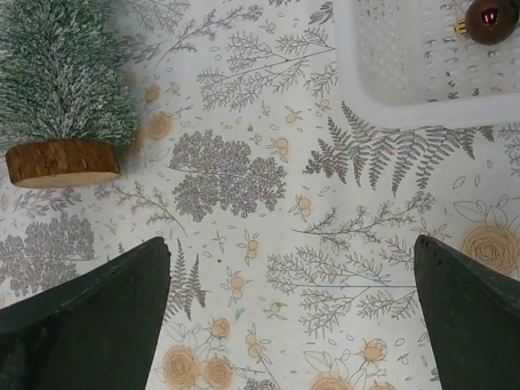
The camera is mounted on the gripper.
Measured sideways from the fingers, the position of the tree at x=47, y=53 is 22.2 cm left.
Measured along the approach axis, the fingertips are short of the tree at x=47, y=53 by 27.7 cm.
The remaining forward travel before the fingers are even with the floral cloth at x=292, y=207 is 16.4 cm.
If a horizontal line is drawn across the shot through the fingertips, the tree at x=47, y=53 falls above it.
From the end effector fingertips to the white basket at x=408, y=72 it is 26.7 cm.
